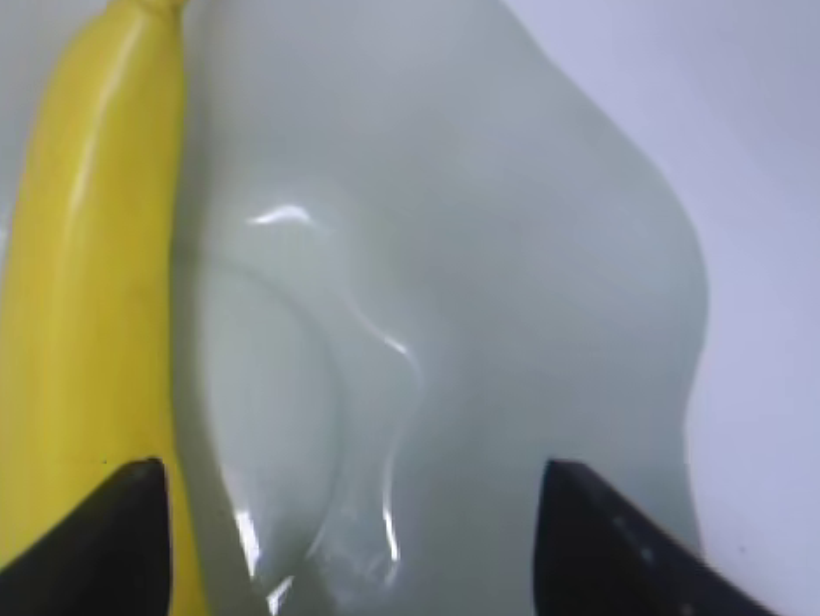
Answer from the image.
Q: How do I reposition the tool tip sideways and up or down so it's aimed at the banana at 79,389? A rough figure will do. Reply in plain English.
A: Correction is 2 inches to the left and 0 inches up.
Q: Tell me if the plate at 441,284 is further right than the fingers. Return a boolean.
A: true
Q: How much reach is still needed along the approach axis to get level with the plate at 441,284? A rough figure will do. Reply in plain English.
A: 3 inches or so.
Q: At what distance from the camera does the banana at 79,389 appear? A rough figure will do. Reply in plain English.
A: Maybe 6 inches.
